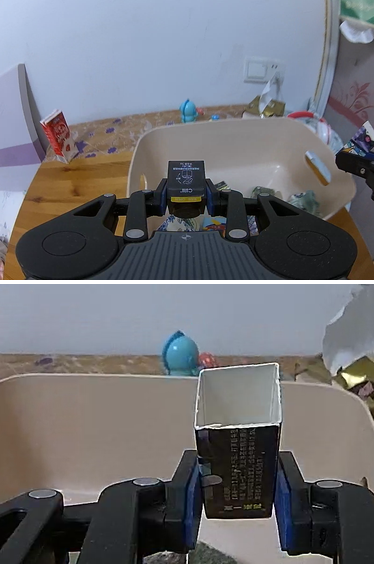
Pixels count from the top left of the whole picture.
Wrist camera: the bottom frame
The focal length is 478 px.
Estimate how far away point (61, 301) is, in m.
0.679
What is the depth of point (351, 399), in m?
0.320
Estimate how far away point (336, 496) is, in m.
0.094
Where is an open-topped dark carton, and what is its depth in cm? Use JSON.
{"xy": [240, 434], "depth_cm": 11.5}
